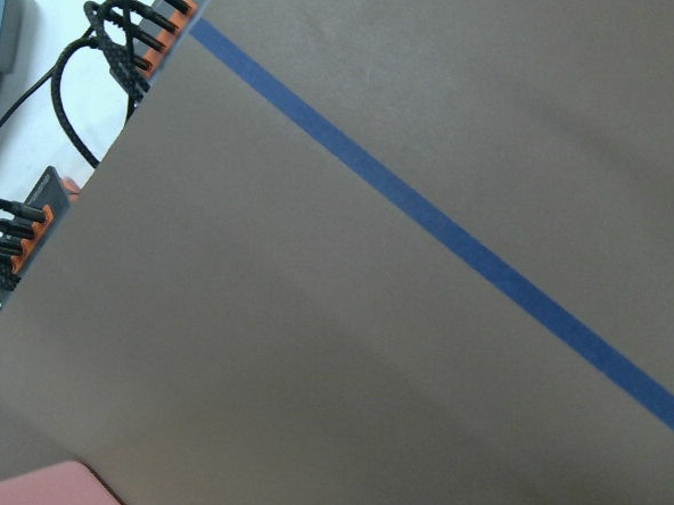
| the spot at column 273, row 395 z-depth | 9.3 inches. |
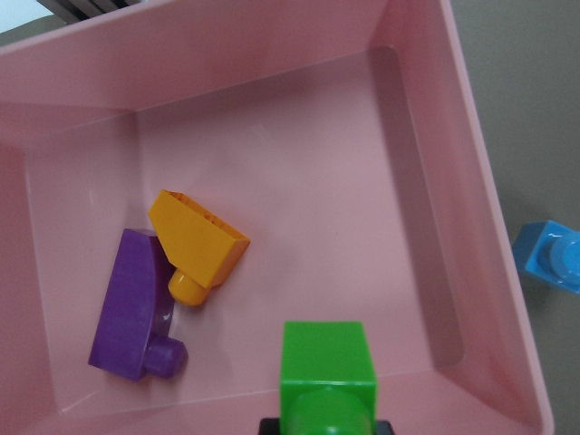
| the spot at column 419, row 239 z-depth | 11.0 inches. |
